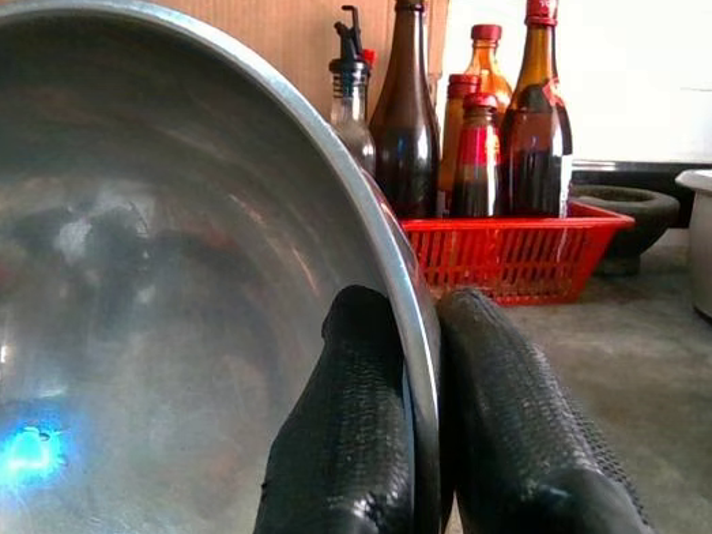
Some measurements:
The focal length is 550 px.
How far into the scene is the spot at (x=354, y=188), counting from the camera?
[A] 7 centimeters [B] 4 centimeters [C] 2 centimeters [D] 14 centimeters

A

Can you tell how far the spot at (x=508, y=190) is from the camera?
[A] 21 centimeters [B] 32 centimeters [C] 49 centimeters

C

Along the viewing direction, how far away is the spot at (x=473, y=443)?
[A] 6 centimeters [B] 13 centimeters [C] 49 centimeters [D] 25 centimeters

A

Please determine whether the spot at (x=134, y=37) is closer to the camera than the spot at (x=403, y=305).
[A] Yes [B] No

B

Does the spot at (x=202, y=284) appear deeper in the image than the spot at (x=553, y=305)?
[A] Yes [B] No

B

